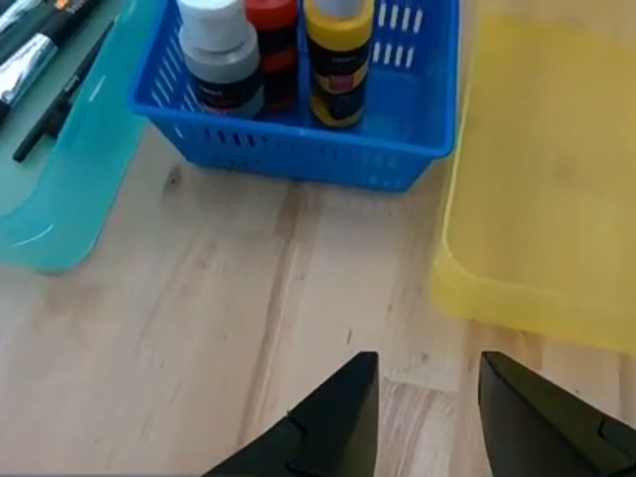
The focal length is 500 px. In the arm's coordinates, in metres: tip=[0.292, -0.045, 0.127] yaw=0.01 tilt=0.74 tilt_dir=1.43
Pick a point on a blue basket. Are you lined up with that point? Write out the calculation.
Blue basket: at (297, 130)
Going straight down, the gripper lands at: (367, 432)
Offset right in the image ≈ -0.041 m
Offset up in the image ≈ 0.127 m
Image right, in the arm's axes = (cos(yaw), sin(yaw)) = (cos(0.01), sin(0.01)) = (1.000, 0.010)
Image up, in the arm's axes = (-sin(yaw), cos(yaw)) = (-0.010, 1.000)
Move = offset right × image right + offset up × image up = -0.041 × (1.000, 0.010) + 0.127 × (-0.010, 1.000) = (-0.042, 0.127) m
Goal = tip + move = (0.292, -0.045) + (-0.042, 0.127) = (0.250, 0.082) m
Length of the move = √((-0.042)² + 0.127²) = 0.134 m
Lined up (within 0.02 m)? 0.134 ≥ 0.02, so no
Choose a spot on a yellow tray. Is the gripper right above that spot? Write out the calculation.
Yellow tray: at (630, 186)
Going straight down, the gripper lands at: (367, 432)
Offset right in the image ≈ 0.166 m
Offset up in the image ≈ 0.152 m
Image right, in the arm's axes = (cos(yaw), sin(yaw)) = (cos(0.01), sin(0.01)) = (1.000, 0.010)
Image up, in the arm's axes = (-sin(yaw), cos(yaw)) = (-0.010, 1.000)
Move = offset right × image right + offset up × image up = 0.166 × (1.000, 0.010) + 0.152 × (-0.010, 1.000) = (0.164, 0.154) m
Goal = tip + move = (0.292, -0.045) + (0.164, 0.154) = (0.456, 0.109) m
Length of the move = √(0.164² + 0.154²) = 0.225 m
Lined up (within 0.02 m)? 0.225 ≥ 0.02, so no
